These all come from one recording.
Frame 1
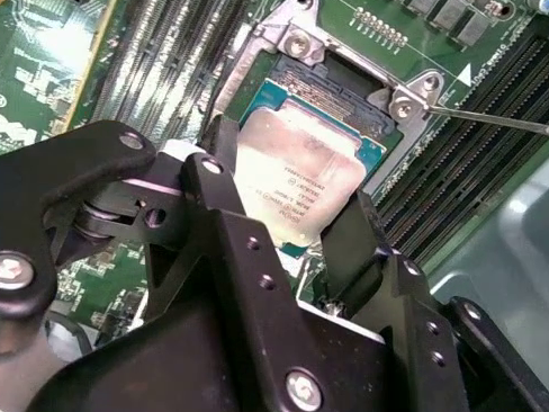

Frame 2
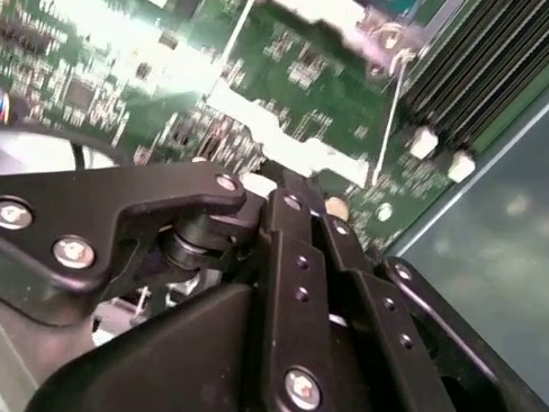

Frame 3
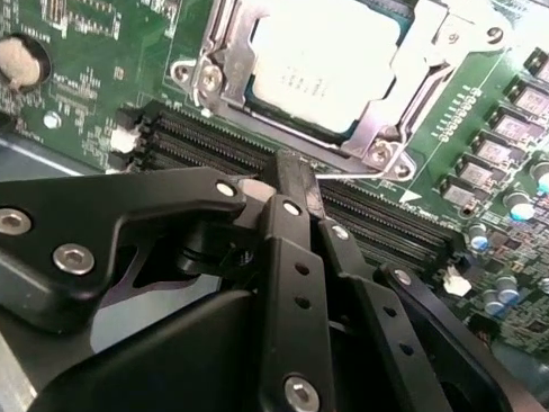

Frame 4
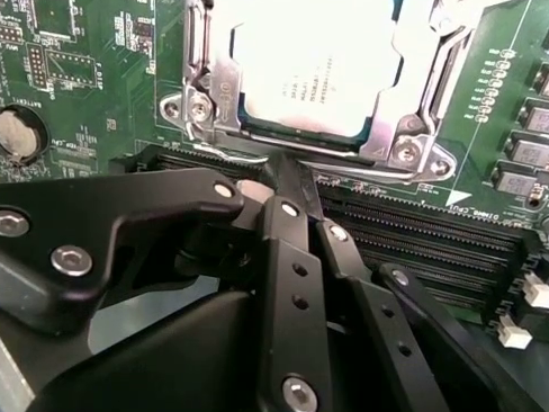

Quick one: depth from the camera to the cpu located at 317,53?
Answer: 0.132m from the camera.
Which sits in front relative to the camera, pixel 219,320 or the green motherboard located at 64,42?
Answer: Pixel 219,320 is closer.
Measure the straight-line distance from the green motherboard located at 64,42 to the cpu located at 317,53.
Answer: About 0.092m apart.
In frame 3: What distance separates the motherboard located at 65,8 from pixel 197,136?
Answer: 0.070m or so.
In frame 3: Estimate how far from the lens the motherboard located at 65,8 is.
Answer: Estimated at 0.167m.
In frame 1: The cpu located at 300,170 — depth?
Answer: Its depth is about 0.143m.
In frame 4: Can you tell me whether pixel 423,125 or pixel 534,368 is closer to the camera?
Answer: I'd say pixel 423,125.
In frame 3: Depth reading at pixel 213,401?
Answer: It's about 0.064m away.
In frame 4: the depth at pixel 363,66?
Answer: 0.131m from the camera.
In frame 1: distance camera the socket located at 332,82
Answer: Depth: 0.164m.
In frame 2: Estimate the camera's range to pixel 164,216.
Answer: Pixel 164,216 sits about 0.097m away.
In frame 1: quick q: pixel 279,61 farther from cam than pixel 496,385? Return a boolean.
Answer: True
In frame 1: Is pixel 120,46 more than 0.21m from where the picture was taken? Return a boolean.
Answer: False
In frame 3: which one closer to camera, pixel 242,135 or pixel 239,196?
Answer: It's pixel 239,196.
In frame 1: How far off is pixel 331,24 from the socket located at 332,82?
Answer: 0.020m or so.
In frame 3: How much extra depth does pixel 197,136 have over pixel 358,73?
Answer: About 0.032m further away.
